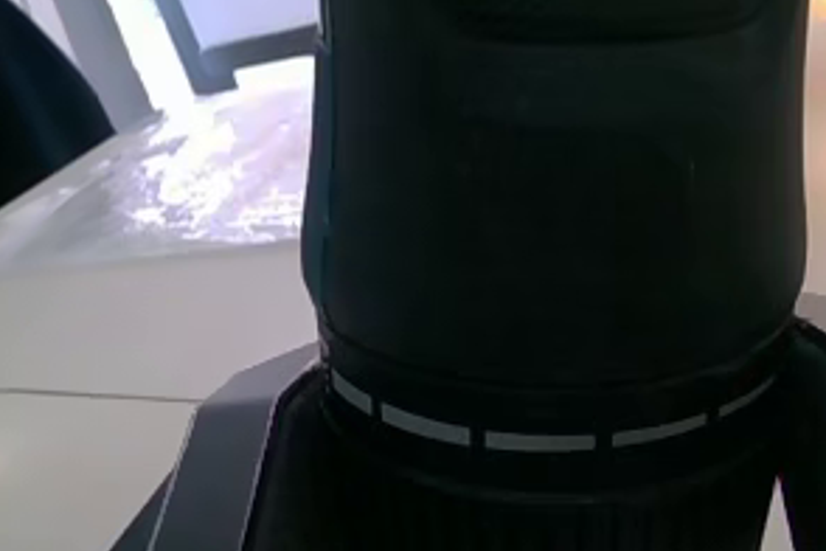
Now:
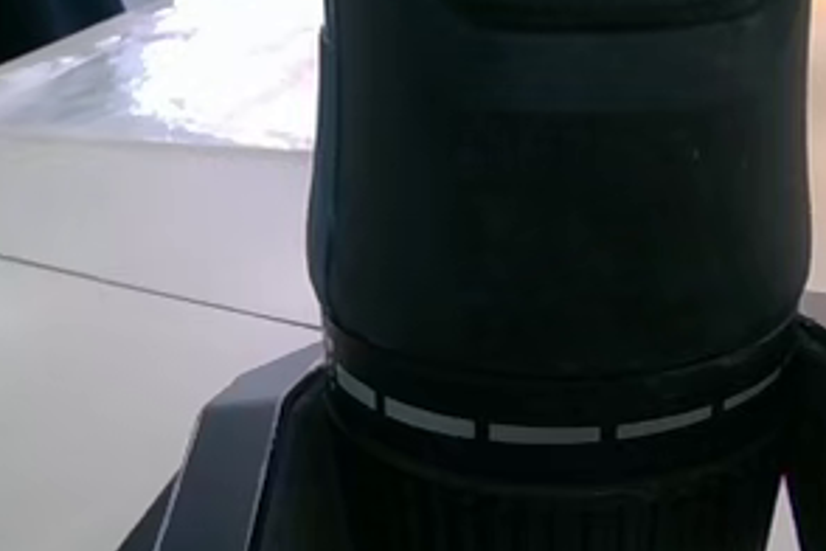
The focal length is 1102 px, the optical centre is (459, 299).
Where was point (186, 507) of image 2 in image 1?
on the gripper
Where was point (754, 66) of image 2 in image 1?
on the gripper
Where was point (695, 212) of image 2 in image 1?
on the gripper
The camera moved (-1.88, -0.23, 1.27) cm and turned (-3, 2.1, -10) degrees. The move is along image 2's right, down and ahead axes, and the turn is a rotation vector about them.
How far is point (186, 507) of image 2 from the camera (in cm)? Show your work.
Match in image 1: it moves with the camera, so can't triangulate
Depth ≈ 7.2 cm
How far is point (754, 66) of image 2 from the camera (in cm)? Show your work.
Match in image 1: it moves with the camera, so can't triangulate
Depth ≈ 6.9 cm
